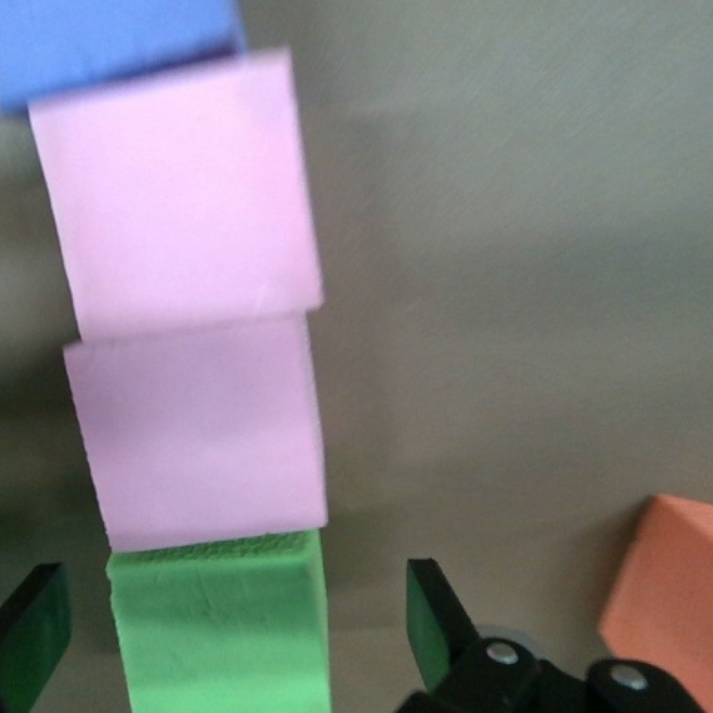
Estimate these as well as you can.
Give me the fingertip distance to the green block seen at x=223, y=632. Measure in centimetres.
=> 2.0 cm.
